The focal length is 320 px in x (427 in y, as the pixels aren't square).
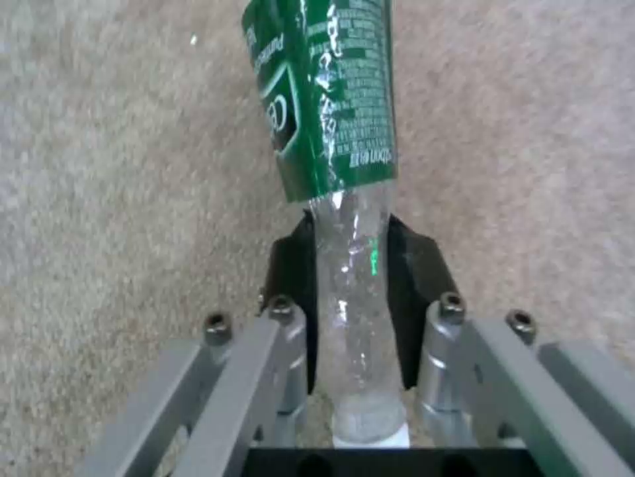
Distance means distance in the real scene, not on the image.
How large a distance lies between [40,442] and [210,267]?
100 mm

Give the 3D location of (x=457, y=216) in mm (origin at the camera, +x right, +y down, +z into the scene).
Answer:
(73, -9, 169)

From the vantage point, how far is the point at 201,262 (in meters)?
0.163

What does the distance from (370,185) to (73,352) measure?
0.155m

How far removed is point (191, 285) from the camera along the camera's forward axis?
0.162m

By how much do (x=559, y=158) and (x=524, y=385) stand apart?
0.519ft

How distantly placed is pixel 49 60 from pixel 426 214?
0.205 m

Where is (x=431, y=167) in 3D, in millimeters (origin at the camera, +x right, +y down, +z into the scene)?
(59, -28, 170)

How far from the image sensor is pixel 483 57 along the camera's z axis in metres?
0.177

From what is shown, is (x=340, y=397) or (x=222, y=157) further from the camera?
(x=222, y=157)

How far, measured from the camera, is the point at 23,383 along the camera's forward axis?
15.5cm

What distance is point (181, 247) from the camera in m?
0.163

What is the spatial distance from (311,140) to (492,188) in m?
0.110

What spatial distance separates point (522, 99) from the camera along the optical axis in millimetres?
177

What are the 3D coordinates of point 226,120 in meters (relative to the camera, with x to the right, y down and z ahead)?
(-0.048, -0.047, 0.169)

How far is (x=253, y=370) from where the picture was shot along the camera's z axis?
0.066m

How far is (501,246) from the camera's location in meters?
0.170

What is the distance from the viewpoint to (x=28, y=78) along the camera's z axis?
166mm

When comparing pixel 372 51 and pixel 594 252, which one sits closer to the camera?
pixel 372 51

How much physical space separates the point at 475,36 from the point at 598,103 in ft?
0.248

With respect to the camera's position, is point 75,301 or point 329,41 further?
point 75,301
